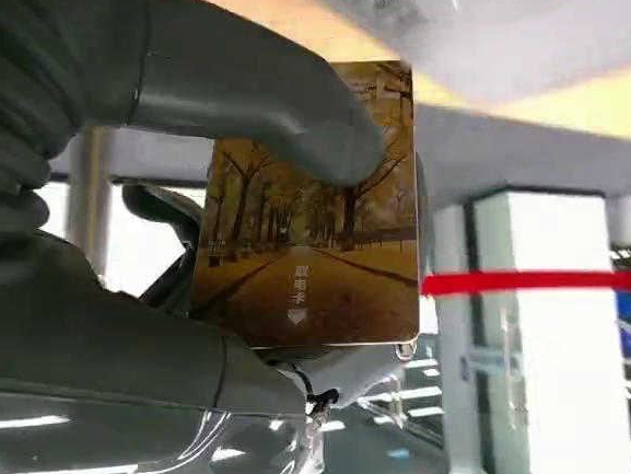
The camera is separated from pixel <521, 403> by 3.03 m.
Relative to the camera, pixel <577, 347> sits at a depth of 3.18 m.
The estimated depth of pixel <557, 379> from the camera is 3.07 m.
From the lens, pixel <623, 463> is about 3.14 m away.
